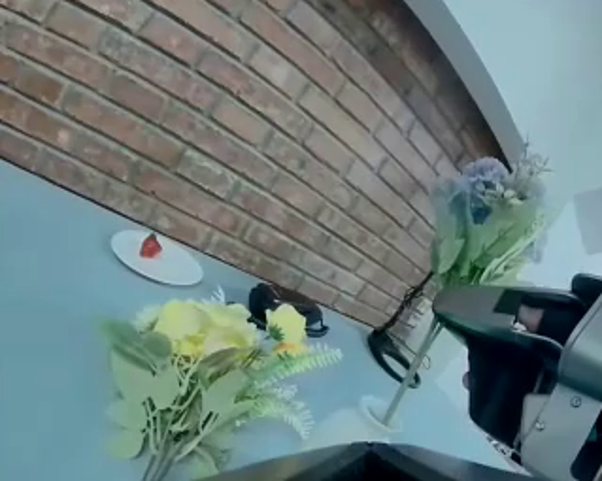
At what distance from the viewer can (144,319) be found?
224 millimetres

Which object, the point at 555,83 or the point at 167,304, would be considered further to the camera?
the point at 555,83

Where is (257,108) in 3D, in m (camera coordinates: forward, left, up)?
(0.560, 0.089, 0.256)

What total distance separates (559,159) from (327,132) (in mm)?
718

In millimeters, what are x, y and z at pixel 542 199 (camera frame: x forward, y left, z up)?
(171, -179, 42)

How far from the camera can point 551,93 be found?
567mm

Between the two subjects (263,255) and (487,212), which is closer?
(487,212)

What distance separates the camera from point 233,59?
51.7 cm

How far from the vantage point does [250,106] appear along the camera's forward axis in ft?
1.821

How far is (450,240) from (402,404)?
0.412 metres

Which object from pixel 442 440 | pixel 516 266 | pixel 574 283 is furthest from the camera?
pixel 442 440

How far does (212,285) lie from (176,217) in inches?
6.86

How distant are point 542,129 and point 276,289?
799 mm

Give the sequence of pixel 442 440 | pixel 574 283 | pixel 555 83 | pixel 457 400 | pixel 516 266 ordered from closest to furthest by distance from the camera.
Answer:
pixel 574 283
pixel 516 266
pixel 442 440
pixel 555 83
pixel 457 400

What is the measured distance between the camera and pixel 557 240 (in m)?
0.694

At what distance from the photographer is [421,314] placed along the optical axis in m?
0.892

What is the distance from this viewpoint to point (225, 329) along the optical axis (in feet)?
0.705

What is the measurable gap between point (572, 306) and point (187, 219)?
61.5cm

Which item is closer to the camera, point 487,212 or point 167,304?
point 487,212

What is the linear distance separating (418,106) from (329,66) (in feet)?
0.768

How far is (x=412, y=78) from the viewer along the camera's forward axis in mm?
614

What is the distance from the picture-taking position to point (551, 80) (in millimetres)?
552

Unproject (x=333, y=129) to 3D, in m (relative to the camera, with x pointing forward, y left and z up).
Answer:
(0.613, -0.062, 0.241)
